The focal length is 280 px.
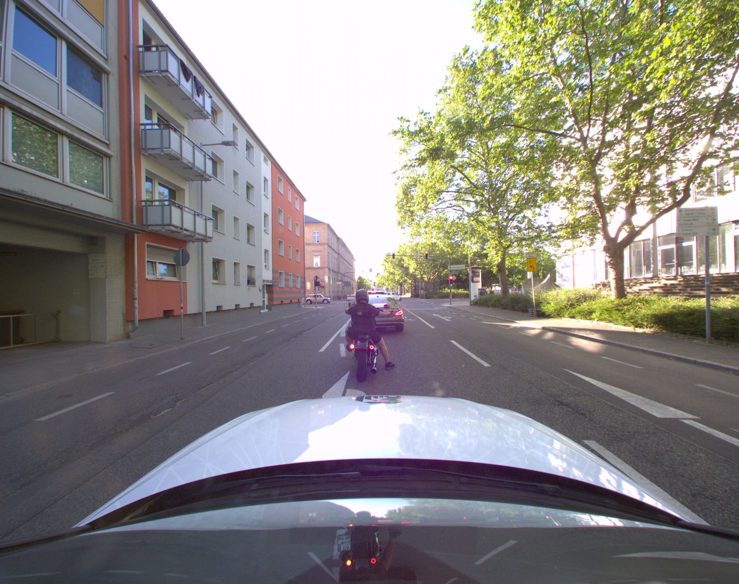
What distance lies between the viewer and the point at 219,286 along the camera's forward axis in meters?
14.8

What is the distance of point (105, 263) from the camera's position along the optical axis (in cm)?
887

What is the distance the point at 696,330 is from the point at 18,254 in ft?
68.3

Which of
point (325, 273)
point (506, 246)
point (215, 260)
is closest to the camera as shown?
point (215, 260)

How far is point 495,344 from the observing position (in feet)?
25.9

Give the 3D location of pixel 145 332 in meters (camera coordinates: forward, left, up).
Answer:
(10.31, 8.54, -1.55)

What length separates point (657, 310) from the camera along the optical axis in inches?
346

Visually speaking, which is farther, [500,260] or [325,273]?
[325,273]

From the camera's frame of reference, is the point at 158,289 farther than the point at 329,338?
Yes

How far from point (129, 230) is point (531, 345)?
1268 cm

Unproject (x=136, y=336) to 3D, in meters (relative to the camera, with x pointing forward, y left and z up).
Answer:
(9.90, 8.53, -1.63)

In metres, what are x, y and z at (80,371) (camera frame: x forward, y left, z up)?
(6.03, 6.42, -1.74)

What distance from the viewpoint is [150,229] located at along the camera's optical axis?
997 cm

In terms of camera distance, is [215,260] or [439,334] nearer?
[439,334]

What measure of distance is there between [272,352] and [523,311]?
50.0 ft

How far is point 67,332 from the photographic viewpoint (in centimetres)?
906

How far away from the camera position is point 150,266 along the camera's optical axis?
10.9 metres

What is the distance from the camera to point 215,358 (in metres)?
6.97

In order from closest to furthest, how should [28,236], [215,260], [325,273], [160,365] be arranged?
[160,365]
[28,236]
[215,260]
[325,273]

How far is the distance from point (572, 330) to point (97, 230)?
16.2 m

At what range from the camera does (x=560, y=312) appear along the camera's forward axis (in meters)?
13.3

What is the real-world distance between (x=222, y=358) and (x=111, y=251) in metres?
6.00

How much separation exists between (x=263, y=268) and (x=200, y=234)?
8.99 metres
